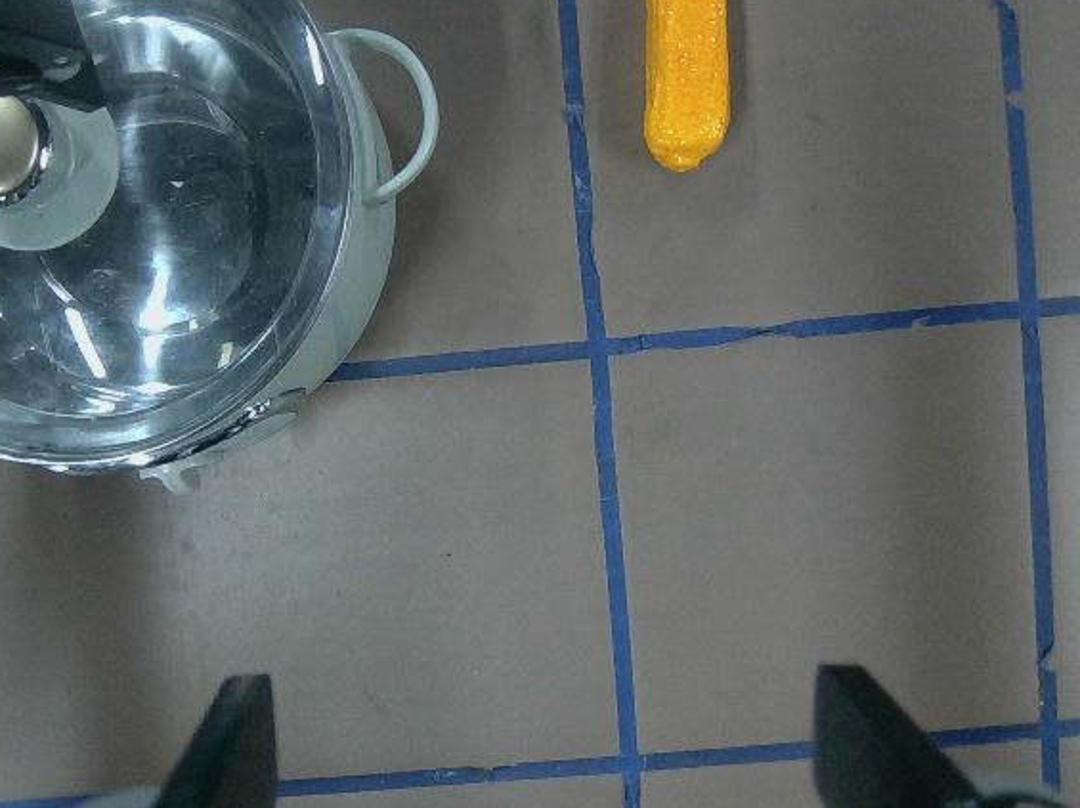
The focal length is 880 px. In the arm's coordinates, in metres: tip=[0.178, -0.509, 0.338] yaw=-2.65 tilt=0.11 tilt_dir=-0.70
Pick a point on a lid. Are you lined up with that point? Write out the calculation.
Lid: at (88, 283)
Where the gripper would land: (521, 478)
Error right in the image ≈ -0.210 m
Error up in the image ≈ 0.107 m
Image right, in the arm's axes = (cos(yaw), sin(yaw)) = (cos(-2.65), sin(-2.65)) = (-0.882, -0.472)
Image up, in the arm's axes = (-sin(yaw), cos(yaw)) = (0.472, -0.882)
Move = error right × image right + error up × image up = -0.210 × (-0.882, -0.472) + 0.107 × (0.472, -0.882) = (0.236, 0.005) m
Goal = tip + move = (0.178, -0.509) + (0.236, 0.005) = (0.414, -0.504) m
Length of the move = √(0.236² + 0.005²) = 0.236 m
Lined up (within 0.02 m)? 0.236 ≥ 0.02, so no
